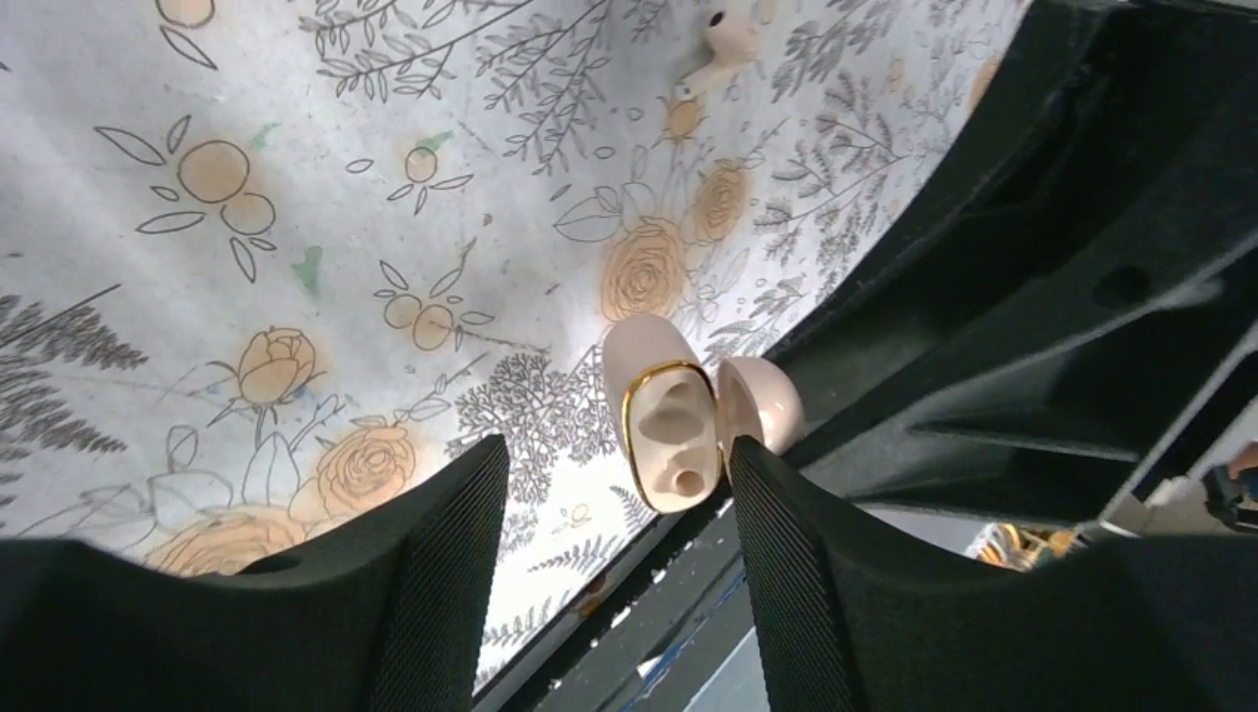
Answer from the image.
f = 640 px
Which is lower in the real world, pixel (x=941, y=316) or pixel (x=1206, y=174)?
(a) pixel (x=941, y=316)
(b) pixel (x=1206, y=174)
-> (a) pixel (x=941, y=316)
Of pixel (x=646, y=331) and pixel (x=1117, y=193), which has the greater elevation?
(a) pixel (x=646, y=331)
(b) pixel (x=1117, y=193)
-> (b) pixel (x=1117, y=193)
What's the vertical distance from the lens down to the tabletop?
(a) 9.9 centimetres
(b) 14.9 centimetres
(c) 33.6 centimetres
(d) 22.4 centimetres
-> (b) 14.9 centimetres
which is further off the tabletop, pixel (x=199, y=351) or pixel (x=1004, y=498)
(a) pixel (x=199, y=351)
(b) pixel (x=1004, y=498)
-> (b) pixel (x=1004, y=498)
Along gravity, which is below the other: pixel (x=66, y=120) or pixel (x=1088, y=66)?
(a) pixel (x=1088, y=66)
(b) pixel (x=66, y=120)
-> (b) pixel (x=66, y=120)
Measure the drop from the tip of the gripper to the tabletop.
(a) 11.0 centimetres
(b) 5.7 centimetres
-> (b) 5.7 centimetres
